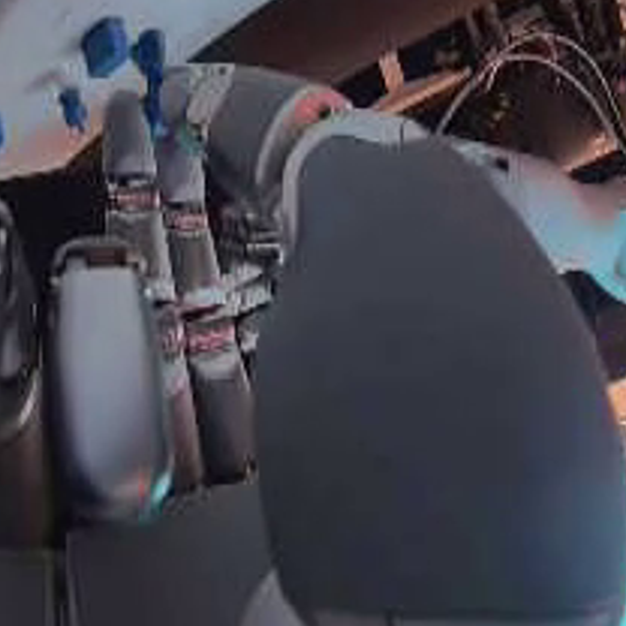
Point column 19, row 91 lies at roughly 175 millimeters from the camera.
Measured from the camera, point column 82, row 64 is 185 millimeters away.
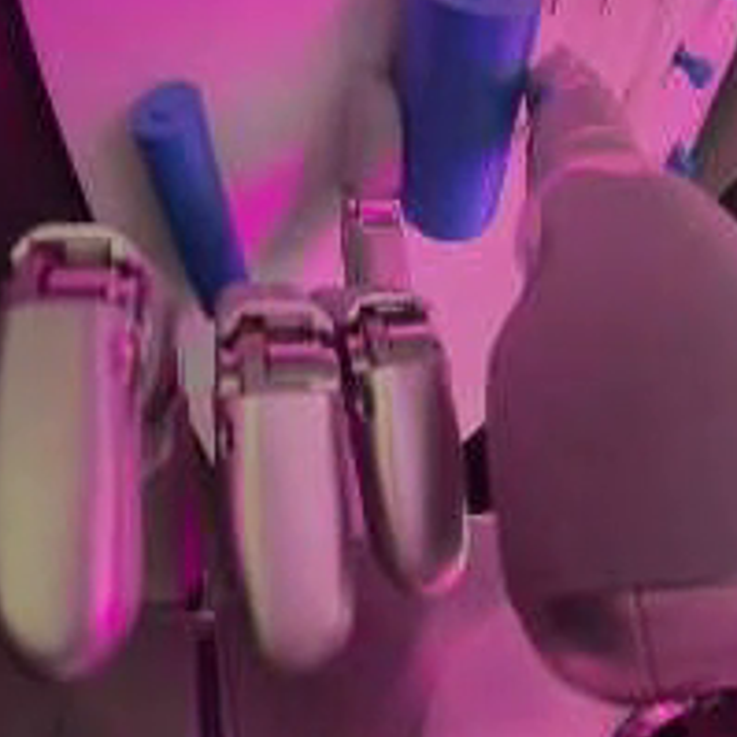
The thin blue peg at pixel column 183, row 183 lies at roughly 94 millimeters from the camera.
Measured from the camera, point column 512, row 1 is 95 millimeters away.
